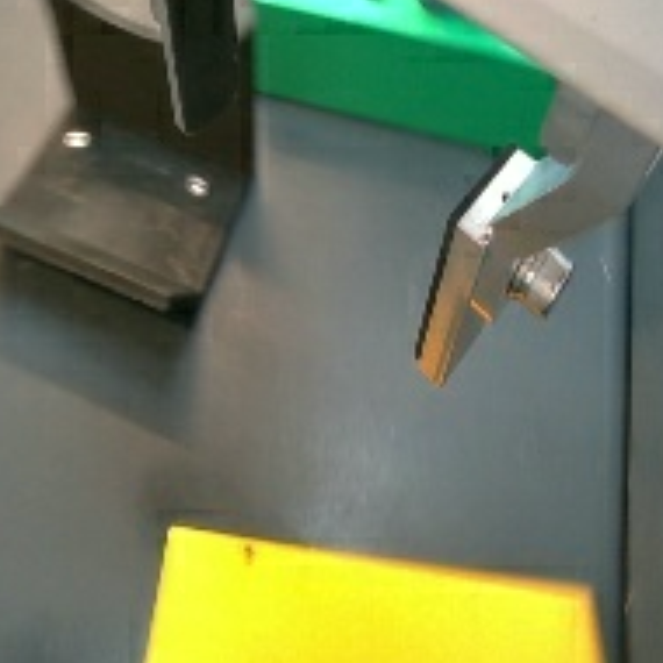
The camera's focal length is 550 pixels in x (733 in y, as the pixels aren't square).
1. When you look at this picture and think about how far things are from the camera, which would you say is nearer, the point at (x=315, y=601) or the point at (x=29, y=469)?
point at (x=315, y=601)
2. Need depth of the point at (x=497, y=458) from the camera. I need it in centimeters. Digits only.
25.2
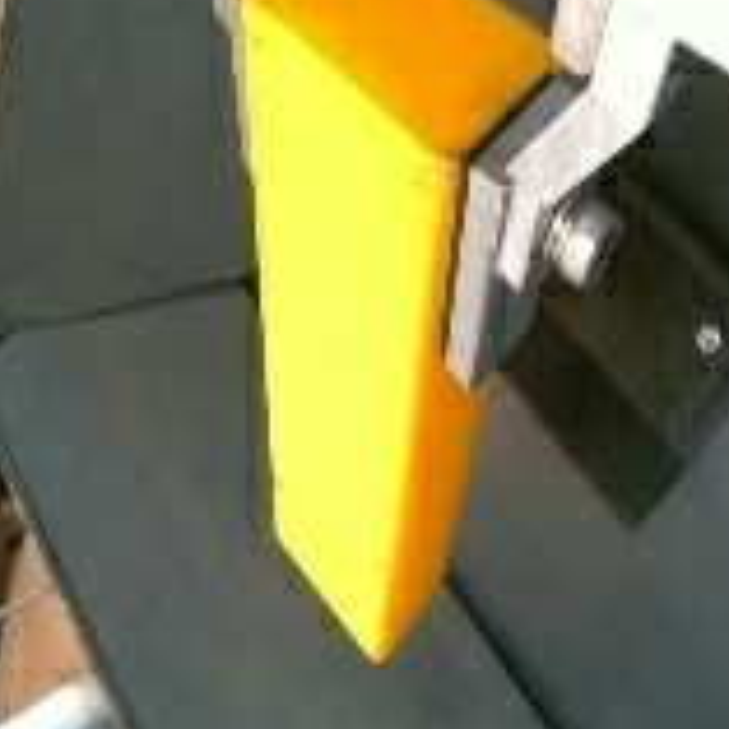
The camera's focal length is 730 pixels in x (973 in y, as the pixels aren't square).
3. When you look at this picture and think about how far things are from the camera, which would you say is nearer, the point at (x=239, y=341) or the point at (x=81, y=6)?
point at (x=81, y=6)
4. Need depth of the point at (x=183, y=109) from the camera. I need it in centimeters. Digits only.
50.0
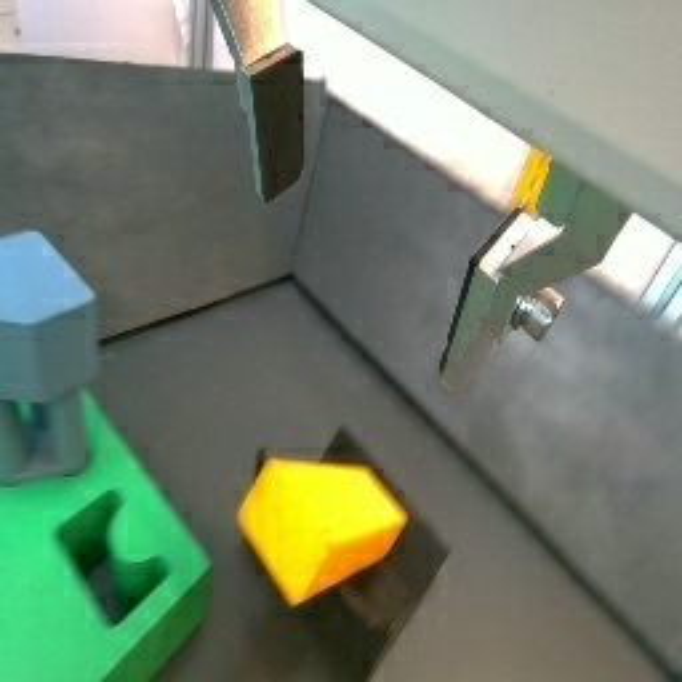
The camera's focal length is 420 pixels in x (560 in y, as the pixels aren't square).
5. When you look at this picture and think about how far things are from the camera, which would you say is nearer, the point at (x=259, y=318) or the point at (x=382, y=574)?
point at (x=382, y=574)
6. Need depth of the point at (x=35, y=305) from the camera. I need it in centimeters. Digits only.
20.5
